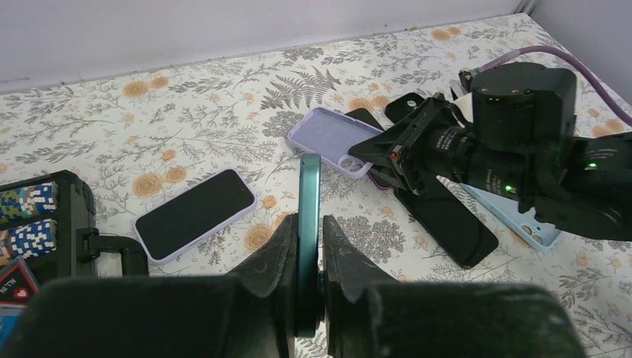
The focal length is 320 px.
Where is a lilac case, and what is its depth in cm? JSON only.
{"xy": [195, 214], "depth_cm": 41.7}
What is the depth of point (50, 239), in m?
0.34
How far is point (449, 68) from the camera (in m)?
0.62
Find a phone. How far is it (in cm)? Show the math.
Pixel: (308, 201)
Edge pixels: (308, 154), (308, 337)
Size in the image = 337 - 154 = 183 px
Actual size ~ 6.2 cm
Depth = focal length * actual size / size in the image = 320 * 6.2 / 183 = 10.8 cm
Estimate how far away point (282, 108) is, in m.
0.54
